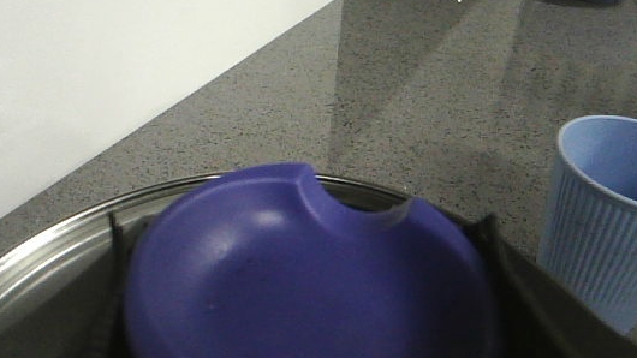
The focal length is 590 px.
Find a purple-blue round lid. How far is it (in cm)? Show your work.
Location: (275, 294)
Opposite edges: (126, 284), (487, 284)
Apparent span = 487 - 126 = 361 px
Real span ≈ 5.2 cm
Distance = focal length × real span / apparent span = 590 × 5.2 / 361 = 8.5 cm
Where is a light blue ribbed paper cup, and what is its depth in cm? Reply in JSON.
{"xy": [620, 232], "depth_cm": 27.3}
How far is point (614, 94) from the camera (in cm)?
57.6
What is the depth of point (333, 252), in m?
0.095
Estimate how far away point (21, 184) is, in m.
0.388
